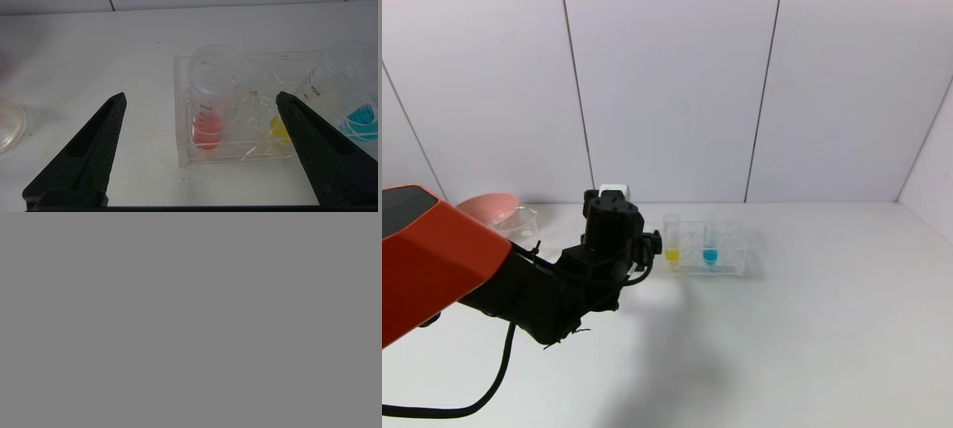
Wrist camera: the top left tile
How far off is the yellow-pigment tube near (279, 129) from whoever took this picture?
19.4cm

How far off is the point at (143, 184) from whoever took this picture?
18.8cm

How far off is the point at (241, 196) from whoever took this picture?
18.3cm

